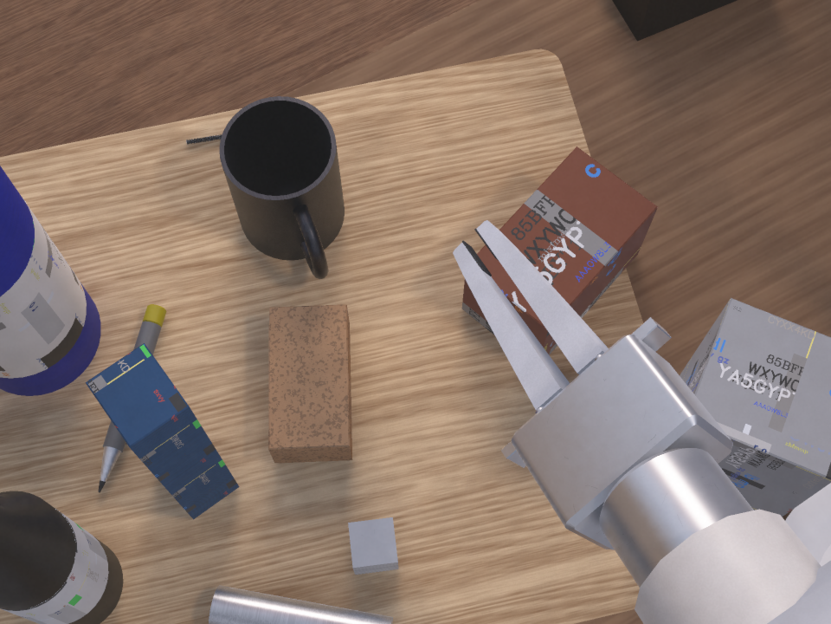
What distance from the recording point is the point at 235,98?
1.70m

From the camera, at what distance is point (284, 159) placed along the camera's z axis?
0.86 m

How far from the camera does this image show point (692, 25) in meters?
0.92

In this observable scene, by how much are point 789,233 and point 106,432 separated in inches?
19.32

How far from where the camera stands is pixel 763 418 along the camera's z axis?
60.6 centimetres

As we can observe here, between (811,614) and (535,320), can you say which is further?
(535,320)

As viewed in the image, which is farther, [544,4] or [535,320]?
[544,4]

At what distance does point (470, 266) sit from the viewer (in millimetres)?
593

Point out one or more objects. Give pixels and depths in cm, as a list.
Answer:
- block (373, 546): 75.4 cm
- mug (280, 165): 87.0 cm

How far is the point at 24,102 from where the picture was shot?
5.555 feet

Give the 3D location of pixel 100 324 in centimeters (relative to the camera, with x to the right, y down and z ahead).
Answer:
(-21.6, 0.9, 83.5)

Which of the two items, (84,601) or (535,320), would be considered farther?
(535,320)

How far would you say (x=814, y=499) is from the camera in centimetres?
77.4

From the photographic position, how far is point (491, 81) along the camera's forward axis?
903 millimetres

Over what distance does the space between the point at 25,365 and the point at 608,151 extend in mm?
430

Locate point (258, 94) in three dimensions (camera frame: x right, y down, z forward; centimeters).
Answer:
(-21.9, -30.3, 169.7)

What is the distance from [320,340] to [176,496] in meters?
0.14

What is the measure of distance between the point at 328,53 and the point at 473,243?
934 millimetres
